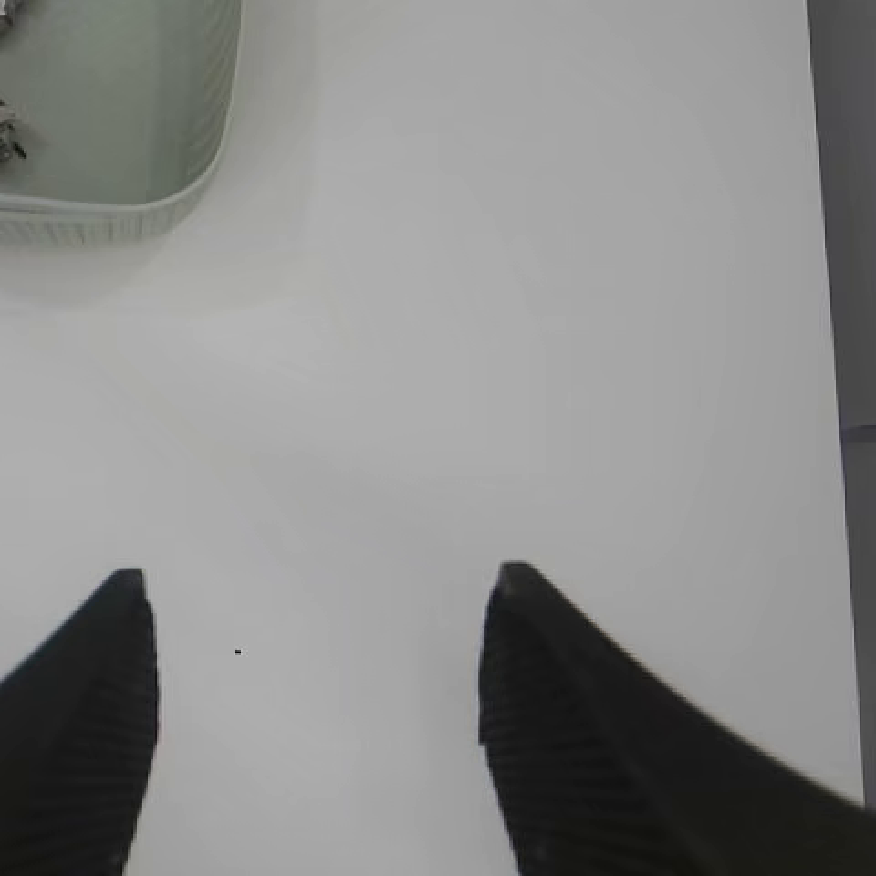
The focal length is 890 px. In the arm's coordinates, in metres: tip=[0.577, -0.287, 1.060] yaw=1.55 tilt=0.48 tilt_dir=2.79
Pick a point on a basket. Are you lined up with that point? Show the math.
Basket: pixel (115, 86)
Spot straight below the gripper: (200, 475)
Gap right in the image ≈ -0.037 m
Gap up in the image ≈ 0.172 m
Image right, in the arm's axes = (cos(yaw), sin(yaw)) = (cos(1.55), sin(1.55)) = (0.021, 1.000)
Image up, in the arm's axes = (-sin(yaw), cos(yaw)) = (-1.000, 0.021)
Move = gap right × image right + gap up × image up = -0.037 × (0.021, 1.000) + 0.172 × (-1.000, 0.021) = (-0.173, -0.033) m
New position = tip + move = (0.577, -0.287) + (-0.173, -0.033) = (0.404, -0.320) m
Length of the move = √((-0.173)² + (-0.033)²) = 0.176 m
Lined up (within 0.02 m)? 0.176 ≥ 0.02, so no
